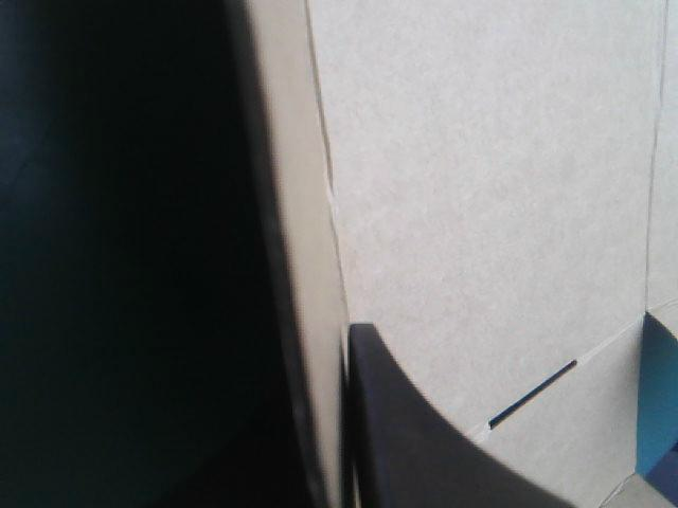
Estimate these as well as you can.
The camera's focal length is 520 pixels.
<question>Compute the depth difference, the spot at (478, 441) minus the spot at (408, 92). (in inches) Round it.</question>
<answer>Estimated 2 inches.</answer>
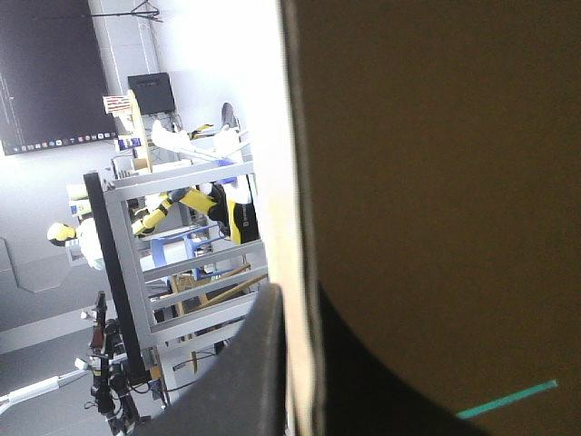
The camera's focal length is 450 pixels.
<question>Compute the depth difference, the spot at (117, 49) minus the spot at (105, 242). (in inches) Round it.</question>
<answer>Estimated 120 inches.</answer>
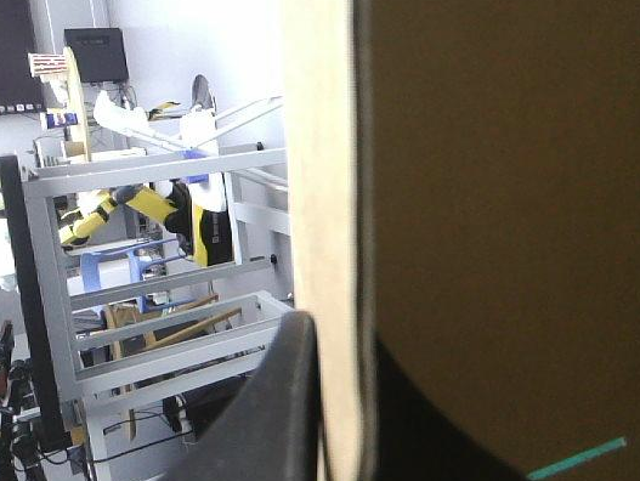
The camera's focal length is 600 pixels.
<question>Compute the depth difference, the spot at (52, 396) minus the spot at (397, 474). (in inches) Round it.</question>
<answer>Estimated 61 inches.</answer>
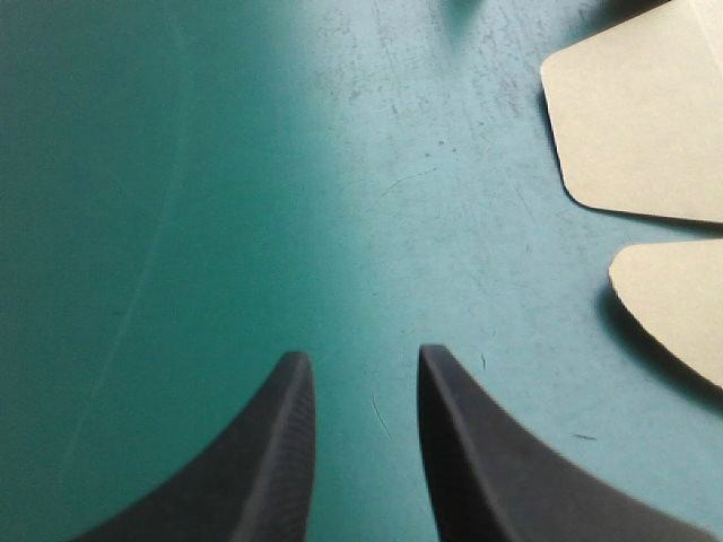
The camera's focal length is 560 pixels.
<question>Compute the depth difference, the spot at (508, 43) minus the spot at (180, 429). (in inches) Round it.</question>
<answer>Estimated 6 inches.</answer>
